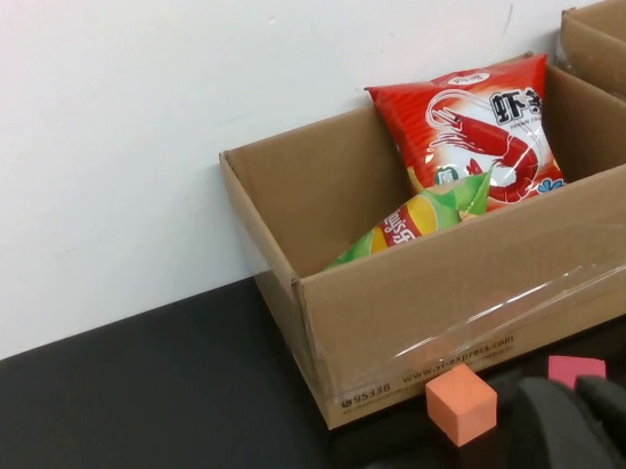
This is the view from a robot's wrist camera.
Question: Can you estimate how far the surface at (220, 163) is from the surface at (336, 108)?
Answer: 12.6 centimetres

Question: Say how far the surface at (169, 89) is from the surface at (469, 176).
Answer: 26.6 centimetres

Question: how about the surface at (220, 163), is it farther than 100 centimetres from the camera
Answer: no

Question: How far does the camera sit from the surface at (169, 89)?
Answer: 58.9 centimetres

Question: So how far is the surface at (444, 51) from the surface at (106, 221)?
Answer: 35.5 centimetres

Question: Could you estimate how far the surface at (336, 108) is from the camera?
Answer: 65.5 centimetres

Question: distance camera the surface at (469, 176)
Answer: 59.6 centimetres

